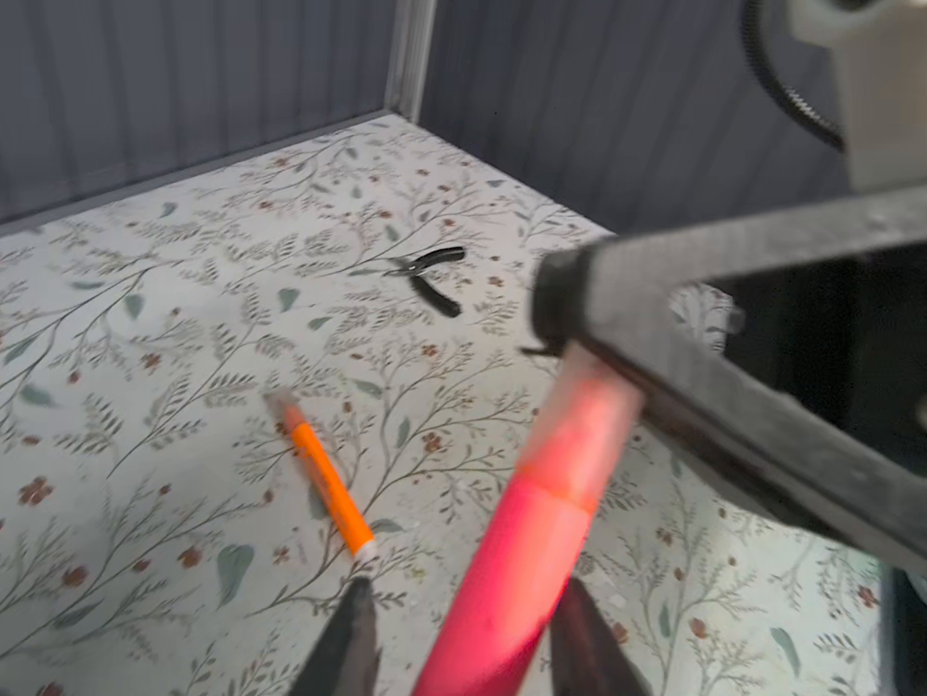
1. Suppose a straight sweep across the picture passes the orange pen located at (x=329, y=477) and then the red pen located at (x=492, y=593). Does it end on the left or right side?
Right.
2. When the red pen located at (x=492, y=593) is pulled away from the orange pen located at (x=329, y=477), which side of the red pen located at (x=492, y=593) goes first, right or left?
Right.
